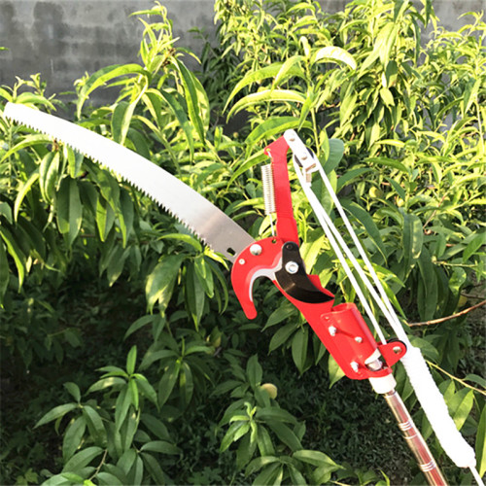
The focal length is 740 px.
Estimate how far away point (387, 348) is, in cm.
90.4
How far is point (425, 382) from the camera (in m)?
0.897
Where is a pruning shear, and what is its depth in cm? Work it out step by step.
Location: (307, 286)
Endpoints: (266, 148), (379, 391)
Size in pixels = sqrt((379 - 266)^2 + (391 - 148)^2) = 268 px
Actual size: about 33.0 cm
Distance = focal length * actual size / size in pixels = 740 * 33.0 / 268 = 91.1 cm
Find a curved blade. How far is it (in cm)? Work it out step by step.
Location: (144, 179)
Endpoints: (8, 103), (247, 245)
Size in pixels = sqrt((247 - 8)^2 + (245 - 103)^2) = 278 px
Actual size: about 35.4 cm
Distance = focal length * actual size / size in pixels = 740 * 35.4 / 278 = 94.2 cm
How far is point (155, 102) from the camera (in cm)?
108.2
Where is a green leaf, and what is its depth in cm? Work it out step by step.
Location: (191, 98)
Endpoints: (181, 62), (203, 142)
Size in pixels = sqrt((203 - 181)^2 + (142 - 62)^2) = 83 px
Actual size: about 11.8 cm
Distance = focal length * actual size / size in pixels = 740 * 11.8 / 83 = 105.2 cm
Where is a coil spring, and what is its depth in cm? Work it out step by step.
Location: (268, 189)
Endpoints: (266, 165), (269, 214)
Size in pixels = sqrt((269 - 266)^2 + (214 - 165)^2) = 49 px
Actual size: about 5.9 cm
Distance = focal length * actual size / size in pixels = 740 * 5.9 / 49 = 89.1 cm
